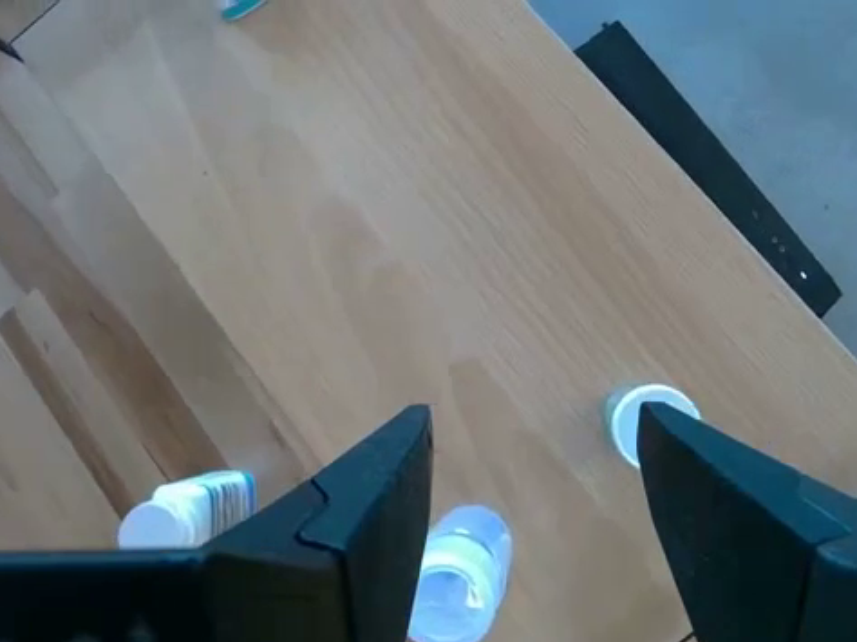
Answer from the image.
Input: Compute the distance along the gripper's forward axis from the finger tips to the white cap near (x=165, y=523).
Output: 16.8 centimetres
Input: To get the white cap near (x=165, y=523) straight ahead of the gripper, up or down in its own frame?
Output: down
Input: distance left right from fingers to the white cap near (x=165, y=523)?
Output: left 19.1 centimetres
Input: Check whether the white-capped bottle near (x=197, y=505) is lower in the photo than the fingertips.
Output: yes
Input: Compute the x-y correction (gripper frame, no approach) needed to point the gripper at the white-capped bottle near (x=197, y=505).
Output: left 18.2 centimetres / down 16.2 centimetres
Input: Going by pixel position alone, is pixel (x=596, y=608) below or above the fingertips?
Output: below
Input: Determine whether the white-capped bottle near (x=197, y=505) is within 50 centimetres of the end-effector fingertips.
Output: yes
